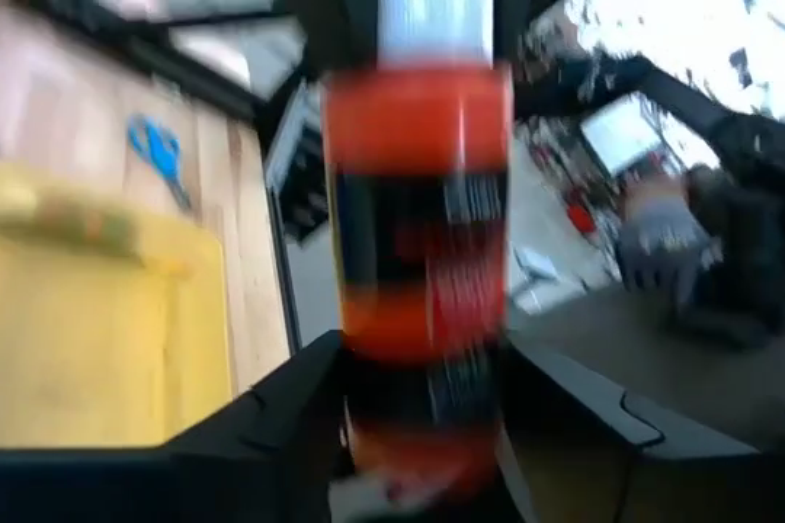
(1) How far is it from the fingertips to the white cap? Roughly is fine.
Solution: 3 inches
